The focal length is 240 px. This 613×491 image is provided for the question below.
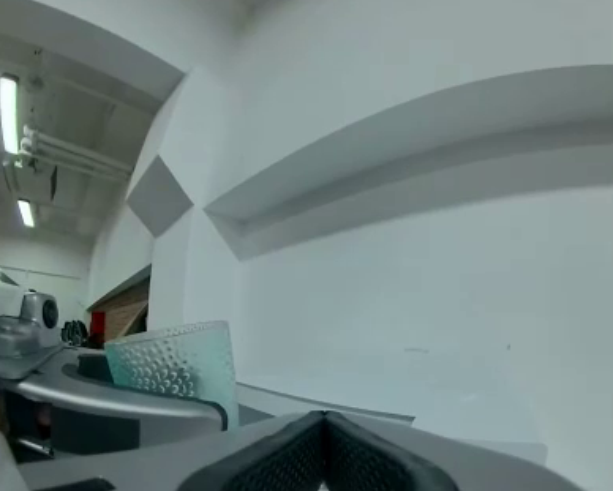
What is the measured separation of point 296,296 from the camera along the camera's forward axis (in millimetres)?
621

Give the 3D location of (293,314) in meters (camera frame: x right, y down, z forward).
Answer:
(-0.038, 0.182, 0.611)

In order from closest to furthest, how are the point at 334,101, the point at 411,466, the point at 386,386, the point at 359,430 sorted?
the point at 411,466, the point at 359,430, the point at 386,386, the point at 334,101

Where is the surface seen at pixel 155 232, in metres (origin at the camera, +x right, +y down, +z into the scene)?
(-0.631, -0.071, 0.943)

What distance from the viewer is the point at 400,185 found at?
51.8cm

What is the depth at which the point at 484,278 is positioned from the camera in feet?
1.169

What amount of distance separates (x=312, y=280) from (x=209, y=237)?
0.381m

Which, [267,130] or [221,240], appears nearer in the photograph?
[267,130]

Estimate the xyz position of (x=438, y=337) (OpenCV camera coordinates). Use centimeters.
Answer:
(24.3, 16.3, 37.6)

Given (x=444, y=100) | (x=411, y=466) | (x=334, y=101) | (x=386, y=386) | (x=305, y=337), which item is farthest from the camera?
(x=305, y=337)

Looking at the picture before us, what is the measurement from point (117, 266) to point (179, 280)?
5.115 feet

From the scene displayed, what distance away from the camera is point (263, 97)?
27.63 inches

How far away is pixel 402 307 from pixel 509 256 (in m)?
0.225

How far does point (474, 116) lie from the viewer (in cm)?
37.9

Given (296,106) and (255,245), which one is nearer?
(296,106)

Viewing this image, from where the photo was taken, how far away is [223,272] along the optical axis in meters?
0.767

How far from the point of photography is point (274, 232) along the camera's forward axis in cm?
74.1

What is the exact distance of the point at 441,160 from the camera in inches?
18.54

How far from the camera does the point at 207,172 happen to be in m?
0.796

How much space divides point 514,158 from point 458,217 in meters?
0.172

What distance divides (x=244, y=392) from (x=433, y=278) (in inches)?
15.07

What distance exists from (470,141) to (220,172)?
2.209ft
